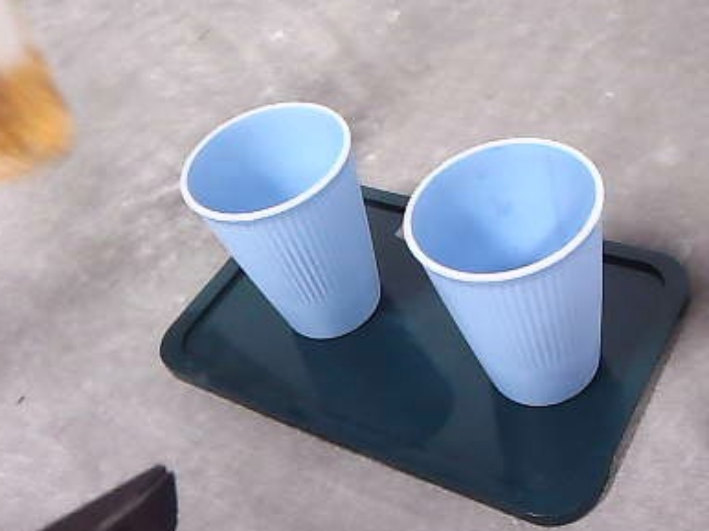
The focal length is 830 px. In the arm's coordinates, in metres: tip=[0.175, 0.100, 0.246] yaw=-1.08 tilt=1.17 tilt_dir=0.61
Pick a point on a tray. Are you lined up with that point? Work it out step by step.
Tray: pixel (397, 390)
Spot straight below the gripper: below the picture
Error right in the picture ≈ -0.089 m
Error up in the picture ≈ 0.195 m
Picture right, in the arm's axes = (cos(yaw), sin(yaw)) = (cos(-1.08), sin(-1.08)) = (0.471, -0.882)
Picture up, in the arm's axes = (-sin(yaw), cos(yaw)) = (0.882, 0.471)
Move = error right × picture right + error up × picture up = -0.089 × (0.471, -0.882) + 0.195 × (0.882, 0.471) = (0.130, 0.170) m
Target = tip + move = (0.175, 0.100) + (0.130, 0.170) = (0.305, 0.270) m
Length of the move = √(0.130² + 0.170²) = 0.214 m
Lined up (within 0.02 m)? 0.214 ≥ 0.02, so no
